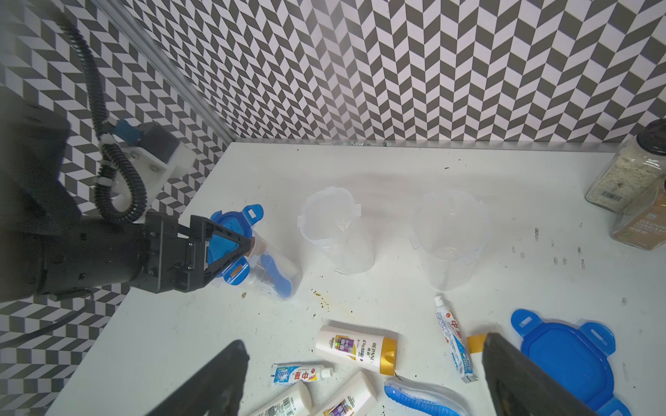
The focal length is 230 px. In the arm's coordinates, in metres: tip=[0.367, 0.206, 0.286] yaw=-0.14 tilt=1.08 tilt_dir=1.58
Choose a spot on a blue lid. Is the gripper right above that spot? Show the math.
Blue lid: pixel (570, 351)
Spot straight below the gripper: (404, 376)
Gap right in the image ≈ 0.197 m
Gap up in the image ≈ 0.022 m
Image right, in the arm's axes = (cos(yaw), sin(yaw)) = (cos(-0.14), sin(-0.14)) = (0.990, -0.140)
Image up, in the arm's axes = (-sin(yaw), cos(yaw)) = (0.140, 0.990)
Move = gap right * image right + gap up * image up = 0.197 * (0.990, -0.140) + 0.022 * (0.140, 0.990) = (0.198, -0.006) m
Target = tip + move = (0.367, 0.206) + (0.198, -0.006) = (0.565, 0.200) m
Length of the move = sqrt(0.198^2 + (-0.006)^2) = 0.198 m
Lined up (within 0.02 m)? 0.198 >= 0.02, so no
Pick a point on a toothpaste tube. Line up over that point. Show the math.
Toothpaste tube: pixel (445, 317)
Spot straight below the gripper: (404, 376)
Gap right in the image ≈ 0.065 m
Gap up in the image ≈ 0.065 m
Image right, in the arm's axes = (cos(yaw), sin(yaw)) = (cos(-0.14), sin(-0.14)) = (0.990, -0.140)
Image up, in the arm's axes = (-sin(yaw), cos(yaw)) = (0.140, 0.990)
Move = gap right * image right + gap up * image up = 0.065 * (0.990, -0.140) + 0.065 * (0.140, 0.990) = (0.073, 0.055) m
Target = tip + move = (0.367, 0.206) + (0.073, 0.055) = (0.440, 0.261) m
Length of the move = sqrt(0.073^2 + 0.055^2) = 0.091 m
Lined up before moving (within 0.02 m)? 0.091 >= 0.02, so no
